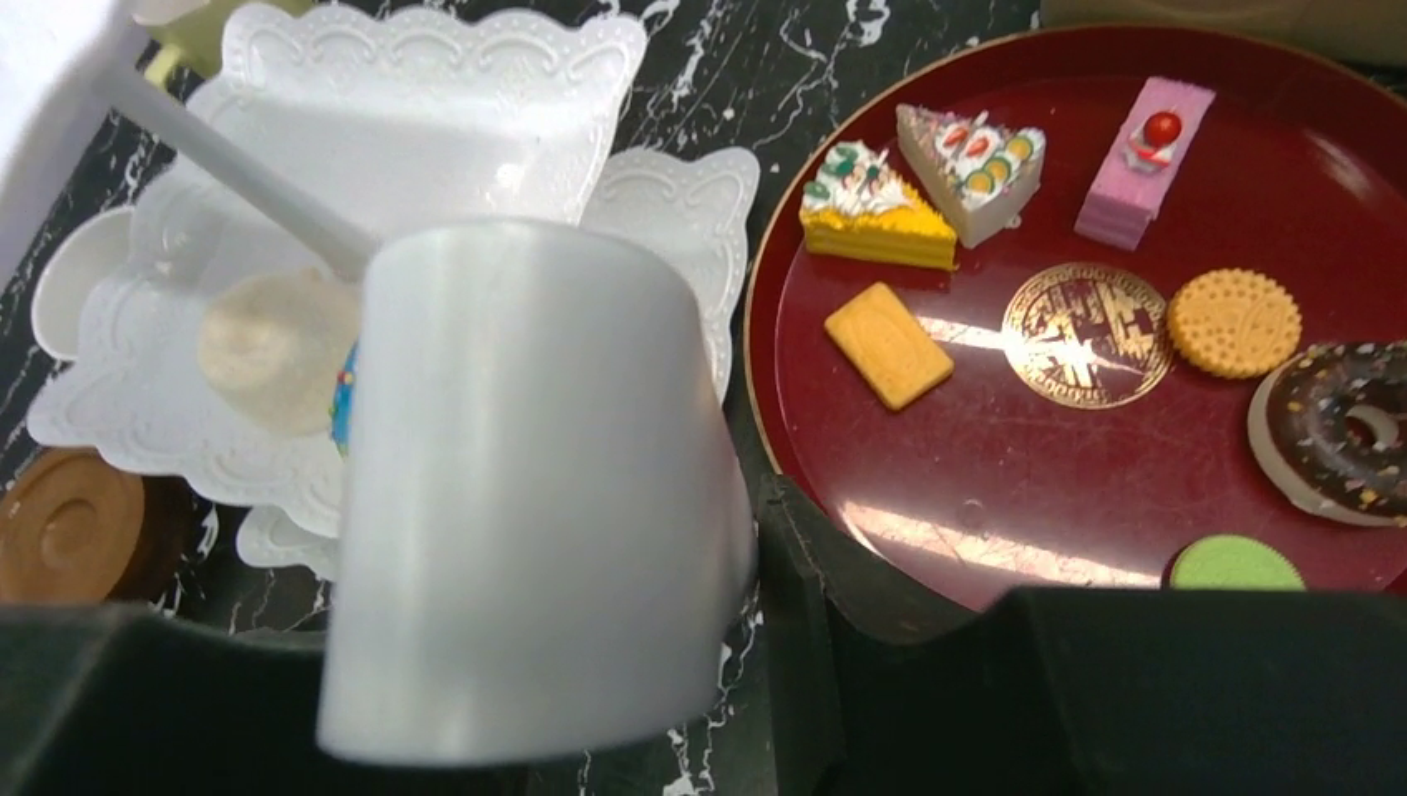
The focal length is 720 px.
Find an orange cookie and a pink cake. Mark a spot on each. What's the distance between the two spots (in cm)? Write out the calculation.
Orange cookie: pixel (1233, 314), depth ≈ 29.4 cm
Pink cake: pixel (1145, 156), depth ≈ 29.5 cm
Gap in the image plane ≈ 7.5 cm
Depth gap = 29.5 − 29.4 = 0.1 cm
Total distance = √(gap in the image plane² + depth gap²) = √(7.5² + 0.1²) = 7.5 cm
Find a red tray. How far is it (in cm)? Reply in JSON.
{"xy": [999, 488], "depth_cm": 30.7}
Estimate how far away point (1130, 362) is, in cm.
31.0
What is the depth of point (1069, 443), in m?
0.306
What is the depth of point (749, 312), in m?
0.336
